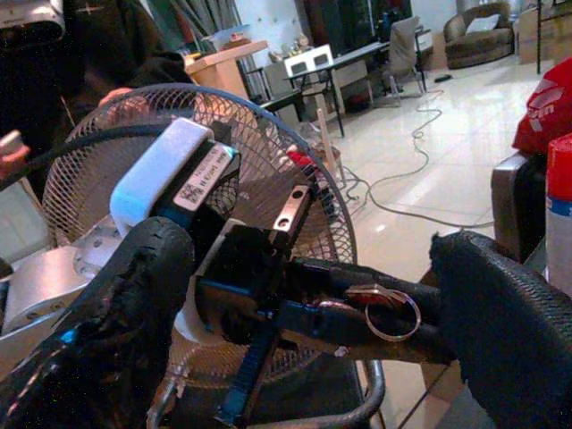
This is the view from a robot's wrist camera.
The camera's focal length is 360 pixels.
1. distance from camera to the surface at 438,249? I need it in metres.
0.096
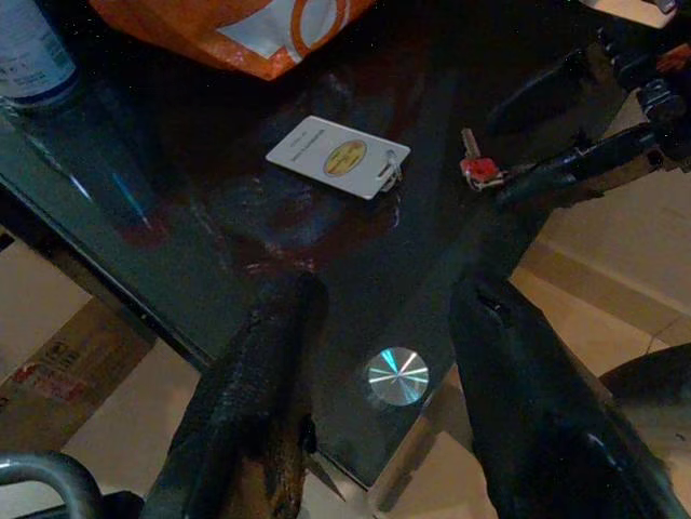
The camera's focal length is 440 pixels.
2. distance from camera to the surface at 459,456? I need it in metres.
0.773
